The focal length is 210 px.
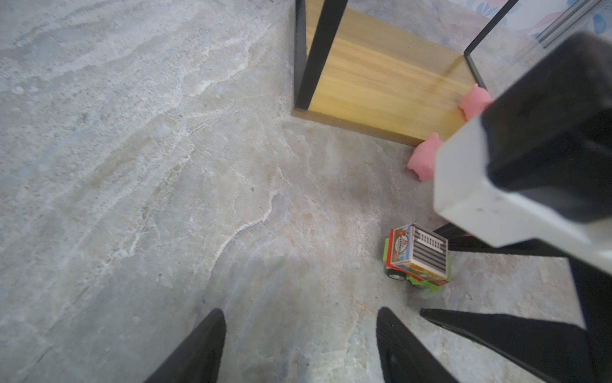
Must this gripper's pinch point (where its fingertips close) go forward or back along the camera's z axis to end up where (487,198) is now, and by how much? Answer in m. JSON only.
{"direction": "back", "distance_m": 0.035}

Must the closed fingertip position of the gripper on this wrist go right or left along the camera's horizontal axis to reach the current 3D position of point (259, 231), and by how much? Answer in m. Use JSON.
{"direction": "left", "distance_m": 0.029}

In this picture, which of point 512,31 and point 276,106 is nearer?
point 276,106

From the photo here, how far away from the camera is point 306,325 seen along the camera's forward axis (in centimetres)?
13.6

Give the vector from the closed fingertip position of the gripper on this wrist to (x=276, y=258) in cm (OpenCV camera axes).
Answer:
(-1.6, -1.1, 5.2)

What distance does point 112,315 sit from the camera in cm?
11.1

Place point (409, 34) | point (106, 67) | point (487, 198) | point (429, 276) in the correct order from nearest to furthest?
point (487, 198), point (429, 276), point (106, 67), point (409, 34)

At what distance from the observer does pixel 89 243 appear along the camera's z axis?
12.0cm

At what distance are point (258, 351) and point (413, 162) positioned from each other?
19.6 cm

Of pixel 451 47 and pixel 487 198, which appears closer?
pixel 487 198

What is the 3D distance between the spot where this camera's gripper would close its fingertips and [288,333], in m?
0.05

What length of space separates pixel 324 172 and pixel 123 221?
143 millimetres

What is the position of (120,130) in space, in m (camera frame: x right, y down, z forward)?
(-0.127, -0.043, 0.150)

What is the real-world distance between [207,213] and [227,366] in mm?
84

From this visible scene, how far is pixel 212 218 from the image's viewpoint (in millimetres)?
144

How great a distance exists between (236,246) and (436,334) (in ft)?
0.52

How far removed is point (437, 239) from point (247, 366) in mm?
139

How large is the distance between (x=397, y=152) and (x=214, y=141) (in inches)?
7.01

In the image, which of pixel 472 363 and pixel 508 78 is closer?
pixel 472 363

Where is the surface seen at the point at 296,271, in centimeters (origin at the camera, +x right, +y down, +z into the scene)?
(-0.3, 4.8, 14.7)

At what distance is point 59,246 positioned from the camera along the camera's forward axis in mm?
116

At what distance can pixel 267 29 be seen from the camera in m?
0.24

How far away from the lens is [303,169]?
0.18 metres

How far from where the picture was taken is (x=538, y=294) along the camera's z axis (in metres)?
0.20

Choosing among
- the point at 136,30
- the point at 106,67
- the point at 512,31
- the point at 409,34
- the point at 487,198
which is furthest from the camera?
the point at 512,31

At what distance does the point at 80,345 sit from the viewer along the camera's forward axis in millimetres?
103

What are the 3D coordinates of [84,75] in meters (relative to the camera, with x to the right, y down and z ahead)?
(-0.159, -0.083, 0.158)
